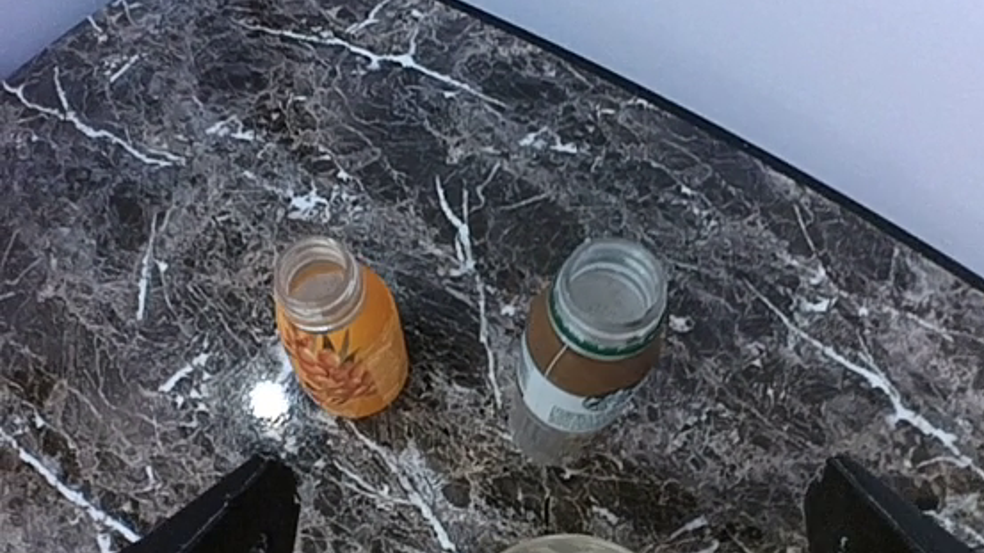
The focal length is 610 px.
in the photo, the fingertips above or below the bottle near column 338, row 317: below
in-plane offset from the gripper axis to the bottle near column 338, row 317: left 3.6 in and down 2.7 in
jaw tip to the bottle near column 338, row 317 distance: 7.0 in
